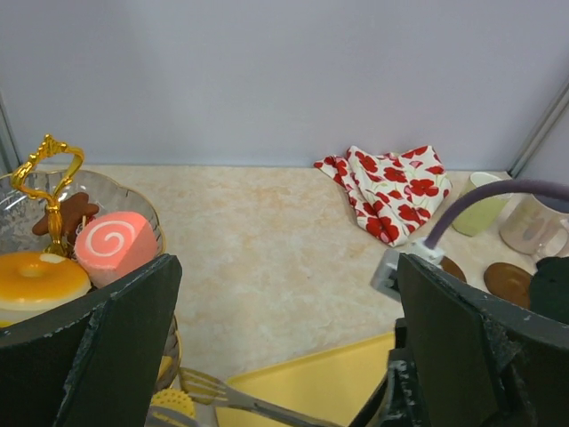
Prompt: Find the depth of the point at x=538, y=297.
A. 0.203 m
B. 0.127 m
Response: A

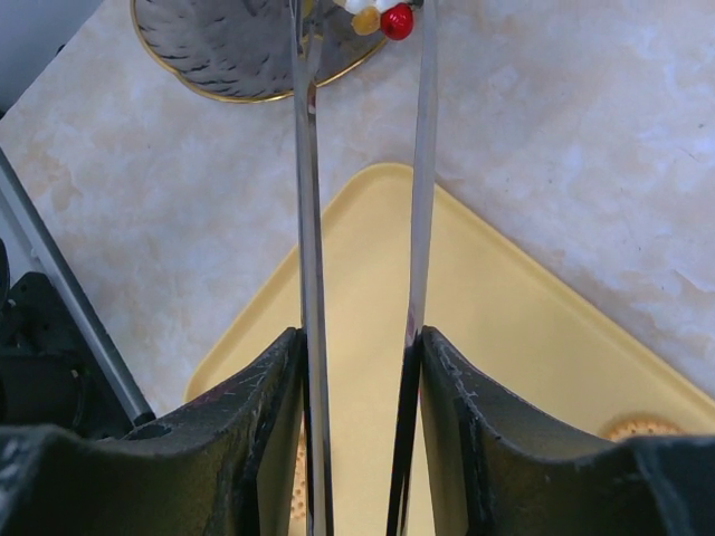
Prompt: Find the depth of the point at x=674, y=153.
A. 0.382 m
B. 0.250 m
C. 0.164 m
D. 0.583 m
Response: B

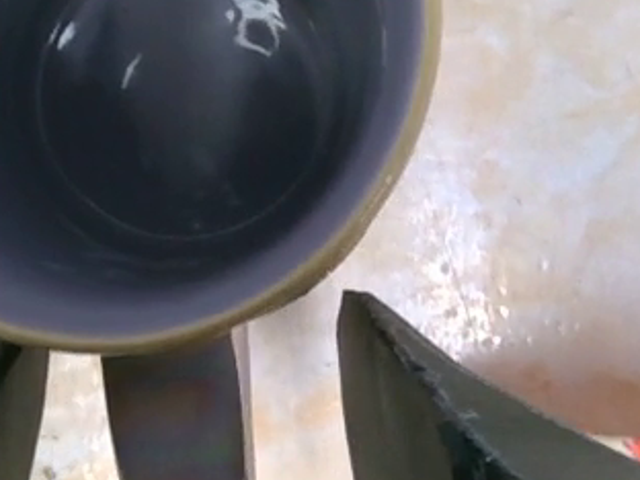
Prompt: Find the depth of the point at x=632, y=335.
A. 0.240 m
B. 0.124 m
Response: A

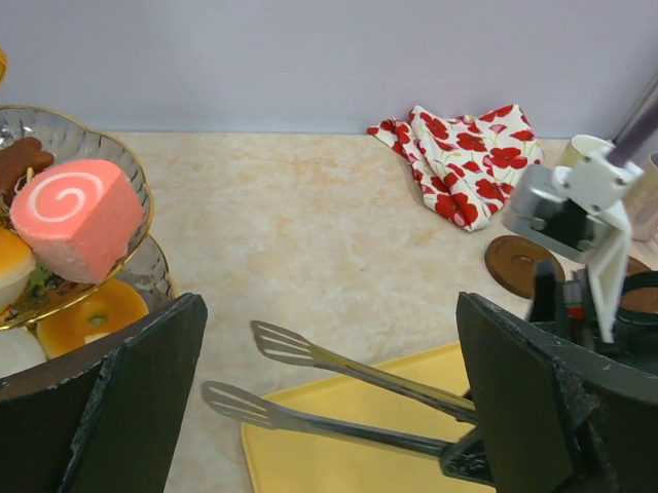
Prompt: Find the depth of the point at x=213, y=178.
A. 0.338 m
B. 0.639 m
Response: B

